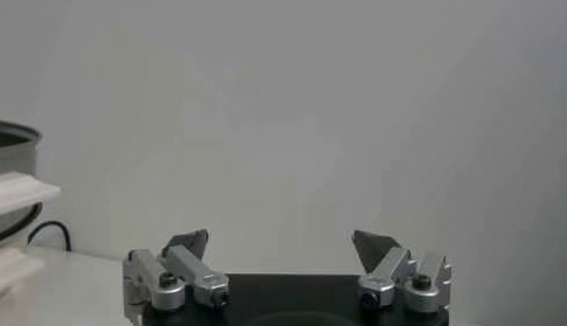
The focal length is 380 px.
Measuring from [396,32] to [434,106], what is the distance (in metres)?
0.11

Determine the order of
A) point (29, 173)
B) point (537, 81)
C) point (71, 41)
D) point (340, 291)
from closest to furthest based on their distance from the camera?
point (340, 291) < point (29, 173) < point (537, 81) < point (71, 41)

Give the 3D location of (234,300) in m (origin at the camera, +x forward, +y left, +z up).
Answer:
(0.149, 0.019, -0.053)

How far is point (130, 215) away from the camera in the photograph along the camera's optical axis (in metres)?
0.59

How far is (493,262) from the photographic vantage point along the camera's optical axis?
0.53m

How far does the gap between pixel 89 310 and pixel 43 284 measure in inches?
3.79

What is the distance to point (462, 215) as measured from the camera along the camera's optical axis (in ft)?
1.73

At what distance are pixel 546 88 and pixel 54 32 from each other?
2.260 feet

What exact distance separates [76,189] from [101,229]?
74mm

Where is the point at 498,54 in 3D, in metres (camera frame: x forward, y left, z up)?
(0.487, -0.270, 0.137)

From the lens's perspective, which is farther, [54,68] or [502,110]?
[54,68]

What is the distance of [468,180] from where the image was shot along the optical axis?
1.697 feet

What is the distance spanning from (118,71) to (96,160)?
0.14 m

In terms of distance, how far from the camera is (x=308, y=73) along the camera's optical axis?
1.706 ft

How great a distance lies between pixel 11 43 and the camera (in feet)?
1.86

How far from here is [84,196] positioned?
0.59 meters

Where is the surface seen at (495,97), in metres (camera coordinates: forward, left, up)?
(0.496, -0.269, 0.084)

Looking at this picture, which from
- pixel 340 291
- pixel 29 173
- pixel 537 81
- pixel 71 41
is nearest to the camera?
pixel 340 291

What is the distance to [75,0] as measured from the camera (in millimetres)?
544

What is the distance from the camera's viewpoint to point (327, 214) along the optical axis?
0.55m

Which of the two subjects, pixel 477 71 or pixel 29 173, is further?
pixel 477 71

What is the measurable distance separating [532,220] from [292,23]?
0.41 m
